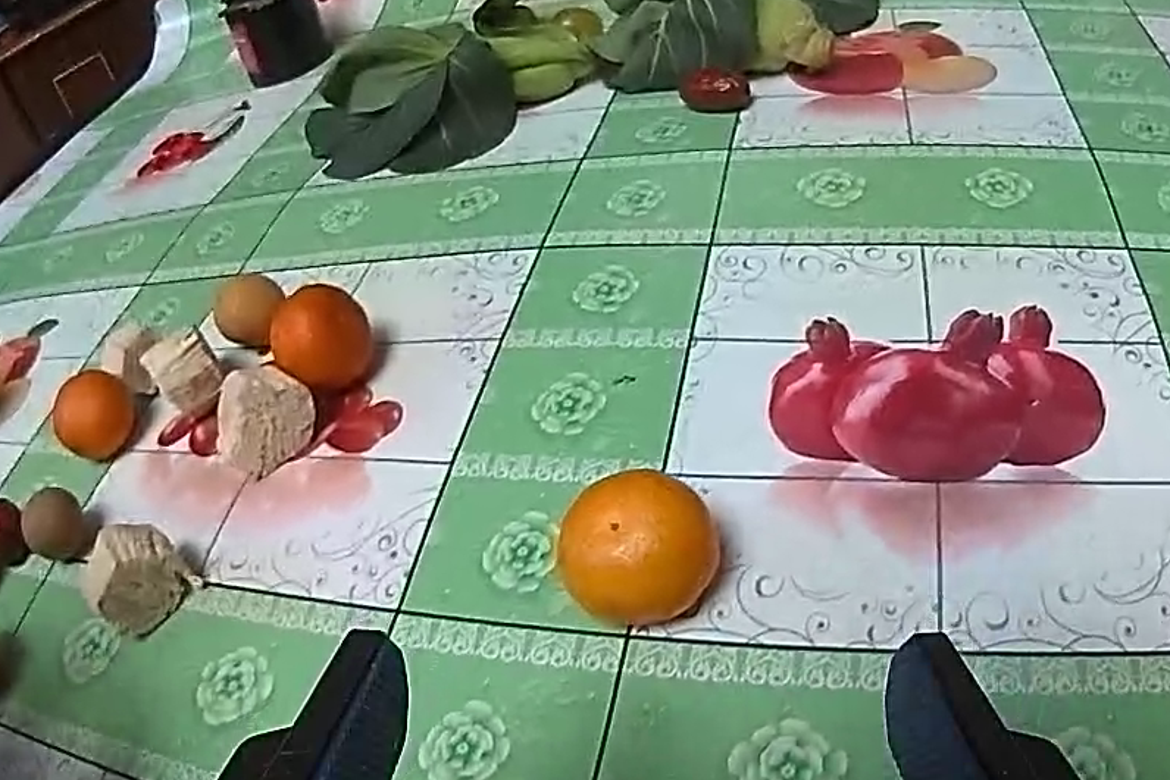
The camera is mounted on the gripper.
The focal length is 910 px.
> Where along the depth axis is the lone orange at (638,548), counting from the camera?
18.1 cm.
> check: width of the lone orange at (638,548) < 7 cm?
Yep.
